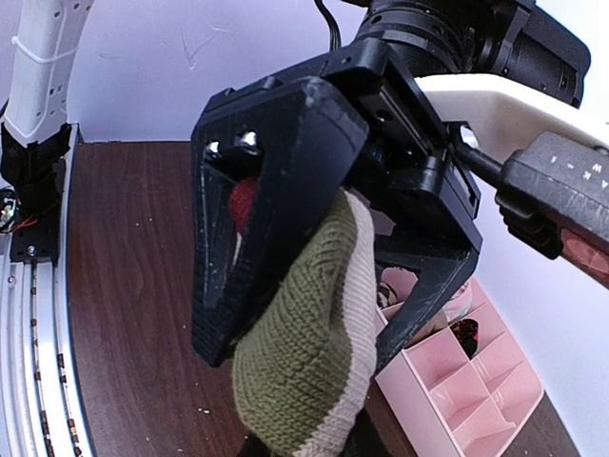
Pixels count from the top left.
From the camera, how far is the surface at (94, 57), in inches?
roughly 16.5 inches

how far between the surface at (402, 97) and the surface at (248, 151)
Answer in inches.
roughly 1.9 inches

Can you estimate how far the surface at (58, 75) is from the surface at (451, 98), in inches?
roughly 12.9 inches

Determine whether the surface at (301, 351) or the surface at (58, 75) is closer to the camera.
the surface at (301, 351)

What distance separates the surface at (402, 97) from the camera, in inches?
roughly 3.4 inches

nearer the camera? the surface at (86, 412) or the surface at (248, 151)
the surface at (248, 151)

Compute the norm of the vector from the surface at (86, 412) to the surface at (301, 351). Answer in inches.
roughly 12.4 inches

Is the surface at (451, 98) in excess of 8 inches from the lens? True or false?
false

